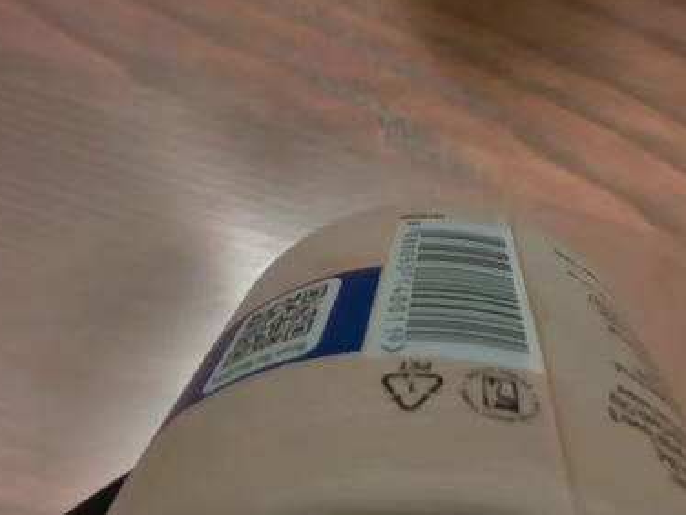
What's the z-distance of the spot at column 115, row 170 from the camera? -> 212 millimeters
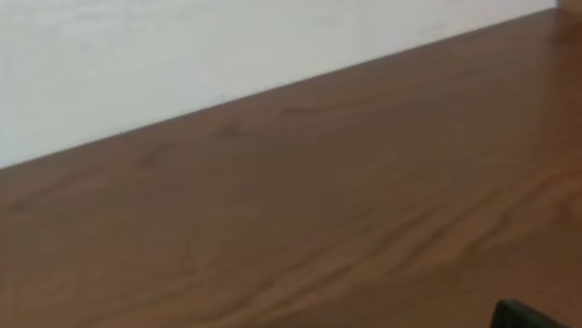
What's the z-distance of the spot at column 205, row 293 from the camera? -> 348 millimeters
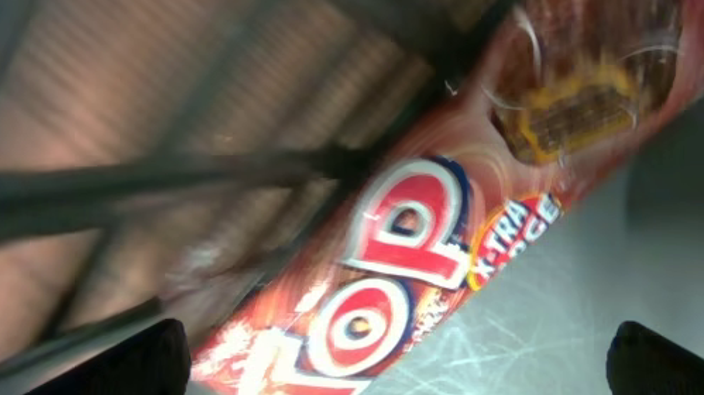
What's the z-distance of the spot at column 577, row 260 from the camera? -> 118 millimeters
